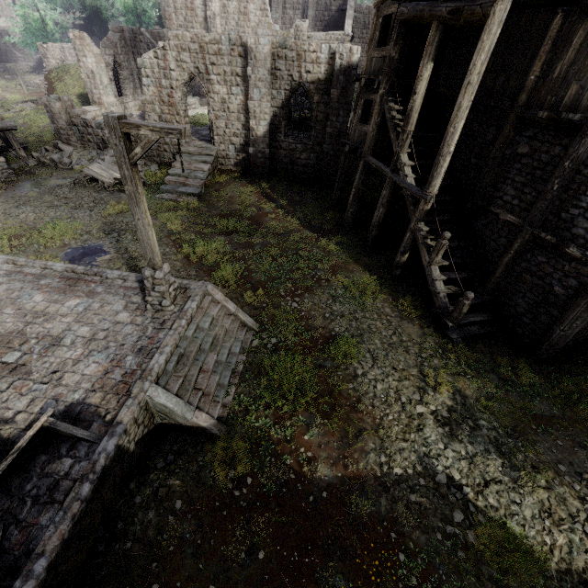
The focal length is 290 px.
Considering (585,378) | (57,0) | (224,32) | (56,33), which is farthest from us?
(57,0)

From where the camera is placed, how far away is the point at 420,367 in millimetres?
9438

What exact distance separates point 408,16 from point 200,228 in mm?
12232

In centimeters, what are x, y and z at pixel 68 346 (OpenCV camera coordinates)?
(-557, 130, 725)

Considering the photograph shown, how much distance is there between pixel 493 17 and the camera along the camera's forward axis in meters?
7.77

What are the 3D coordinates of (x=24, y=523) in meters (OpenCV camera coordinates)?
(-4.26, 3.62, 4.64)

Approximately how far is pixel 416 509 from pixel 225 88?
2218 cm

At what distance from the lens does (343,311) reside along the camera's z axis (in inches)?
441

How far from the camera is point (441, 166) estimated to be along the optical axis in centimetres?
998

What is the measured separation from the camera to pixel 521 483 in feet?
22.7

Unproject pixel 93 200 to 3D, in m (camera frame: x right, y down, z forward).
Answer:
(-11.45, -5.32, 16.77)

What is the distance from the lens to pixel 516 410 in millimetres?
8305

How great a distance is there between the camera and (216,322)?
29.7 ft

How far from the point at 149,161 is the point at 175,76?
236 inches

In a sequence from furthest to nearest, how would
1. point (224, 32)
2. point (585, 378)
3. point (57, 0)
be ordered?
point (57, 0) > point (224, 32) > point (585, 378)

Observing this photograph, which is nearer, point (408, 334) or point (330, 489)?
point (330, 489)

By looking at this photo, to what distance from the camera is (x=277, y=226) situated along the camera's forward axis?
16.8 meters

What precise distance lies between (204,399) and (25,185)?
772 inches

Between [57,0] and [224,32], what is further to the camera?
[57,0]

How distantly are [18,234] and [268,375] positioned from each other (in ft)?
45.6

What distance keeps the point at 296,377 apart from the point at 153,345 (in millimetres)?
3827

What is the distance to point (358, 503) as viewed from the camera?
6445mm

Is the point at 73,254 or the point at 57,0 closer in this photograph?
the point at 73,254
